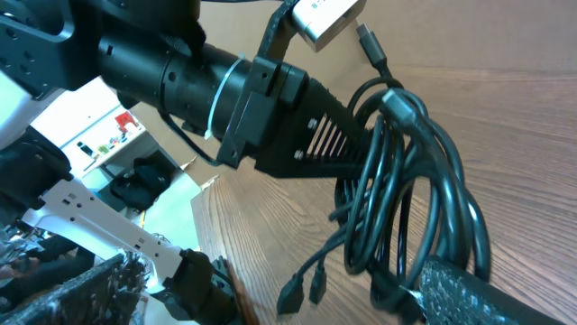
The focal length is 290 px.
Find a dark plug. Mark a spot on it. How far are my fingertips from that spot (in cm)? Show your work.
Where the fingertips would meet: at (285, 268), depth ≈ 9.5 cm
Dark plug: at (367, 37), depth ≈ 20.1 cm
Ahead = object depth - fingertip depth = 20.1 - 9.5 = 10.6 cm
Right of the fingertips ≈ 5.6 cm
Down from the fingertips ≈ -12.0 cm
Total distance = sqrt(ahead^2 + right^2 + down^2) = sqrt(10.6^2 + 5.6^2 + (-12.0)^2) = 17.0 cm
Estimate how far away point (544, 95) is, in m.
0.532
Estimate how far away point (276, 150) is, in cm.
18.3
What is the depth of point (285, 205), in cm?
69.8
